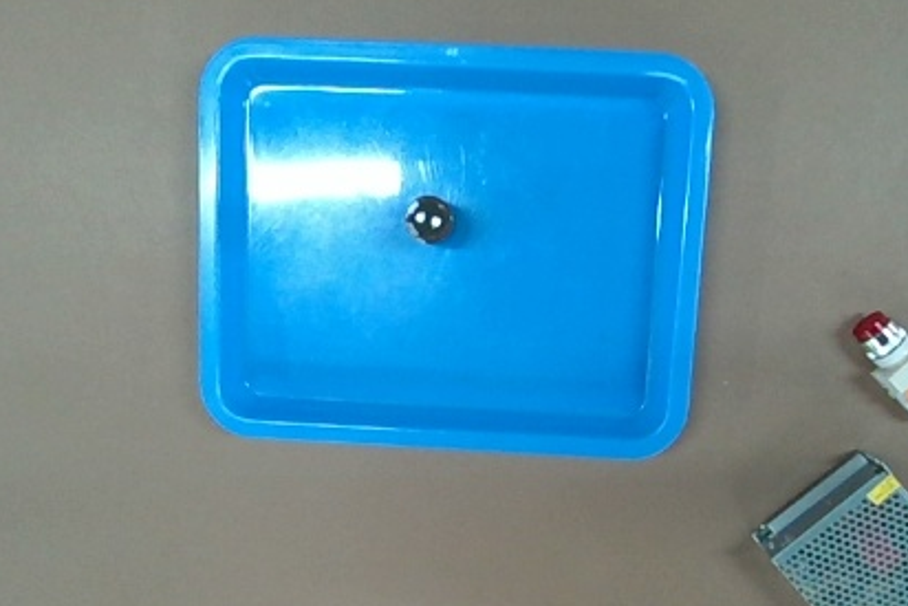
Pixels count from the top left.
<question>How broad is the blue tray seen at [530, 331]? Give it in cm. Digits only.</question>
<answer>33.5</answer>
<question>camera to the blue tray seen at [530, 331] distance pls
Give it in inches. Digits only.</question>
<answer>23.7</answer>
